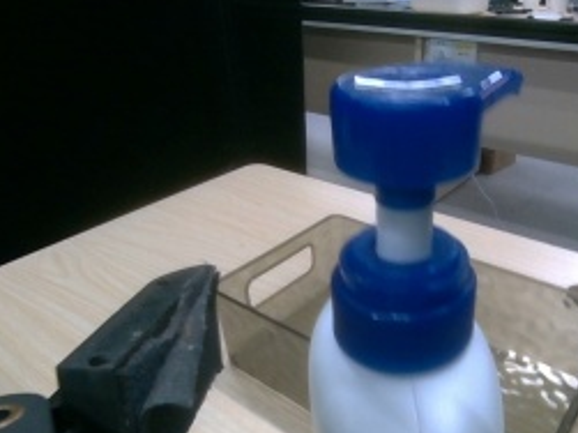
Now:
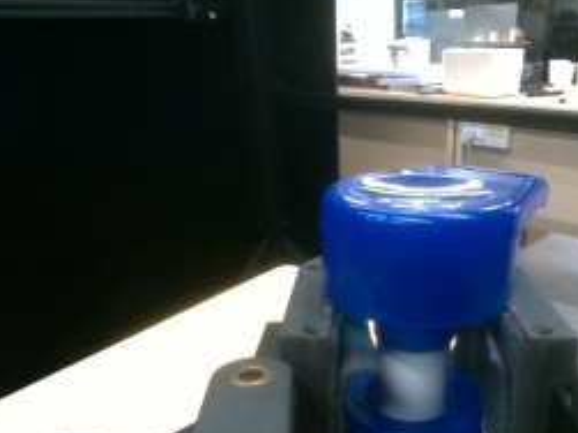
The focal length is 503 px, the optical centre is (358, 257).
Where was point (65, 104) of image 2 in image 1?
[11, 7]
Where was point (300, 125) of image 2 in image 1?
[265, 40]
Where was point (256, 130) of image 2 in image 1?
[219, 45]
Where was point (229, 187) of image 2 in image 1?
[192, 107]
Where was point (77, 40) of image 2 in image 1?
out of view
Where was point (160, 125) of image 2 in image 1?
[116, 36]
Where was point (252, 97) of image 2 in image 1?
[213, 9]
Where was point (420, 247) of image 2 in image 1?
moved
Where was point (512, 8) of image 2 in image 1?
out of view
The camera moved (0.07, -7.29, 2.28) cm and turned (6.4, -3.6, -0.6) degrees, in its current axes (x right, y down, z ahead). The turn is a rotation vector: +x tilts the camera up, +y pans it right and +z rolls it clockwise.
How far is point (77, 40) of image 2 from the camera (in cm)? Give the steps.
Match in image 1: out of view, so can't triangulate
Depth: about 117.8 cm
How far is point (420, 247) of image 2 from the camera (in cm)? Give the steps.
Match in image 1: it moved, so can't triangulate
Depth: about 7.4 cm
